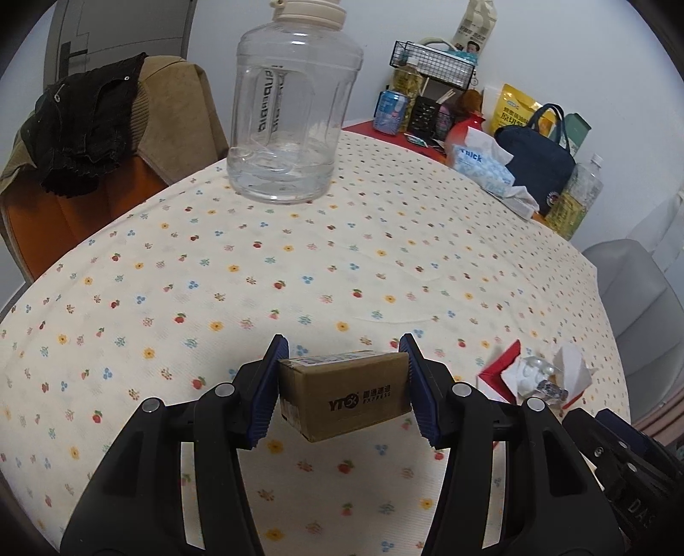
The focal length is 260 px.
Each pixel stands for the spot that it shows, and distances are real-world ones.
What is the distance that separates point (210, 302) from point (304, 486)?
0.12 m

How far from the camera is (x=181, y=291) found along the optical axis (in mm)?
156

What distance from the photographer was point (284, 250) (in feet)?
0.68

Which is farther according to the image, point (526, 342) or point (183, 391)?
point (526, 342)

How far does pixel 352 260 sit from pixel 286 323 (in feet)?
0.27

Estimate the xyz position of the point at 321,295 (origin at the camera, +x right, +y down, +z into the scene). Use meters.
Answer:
(-0.014, 0.015, 0.184)

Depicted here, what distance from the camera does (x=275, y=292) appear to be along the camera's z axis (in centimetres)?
17.7

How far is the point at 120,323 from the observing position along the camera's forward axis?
0.12 m

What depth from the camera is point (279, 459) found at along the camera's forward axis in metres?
0.10

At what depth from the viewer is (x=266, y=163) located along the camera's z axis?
0.748 feet

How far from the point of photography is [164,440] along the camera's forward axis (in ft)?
0.17

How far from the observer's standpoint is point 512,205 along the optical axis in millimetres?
469

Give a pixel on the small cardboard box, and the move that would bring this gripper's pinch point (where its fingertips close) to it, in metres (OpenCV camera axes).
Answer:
(343, 392), offset (0.001, 0.005, -0.048)

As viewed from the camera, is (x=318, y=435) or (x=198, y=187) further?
(x=198, y=187)

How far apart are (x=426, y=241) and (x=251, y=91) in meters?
0.23

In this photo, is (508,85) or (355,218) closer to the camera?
(355,218)

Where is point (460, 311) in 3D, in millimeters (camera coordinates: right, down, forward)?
(100, 32, 205)

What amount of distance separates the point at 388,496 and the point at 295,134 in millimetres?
279
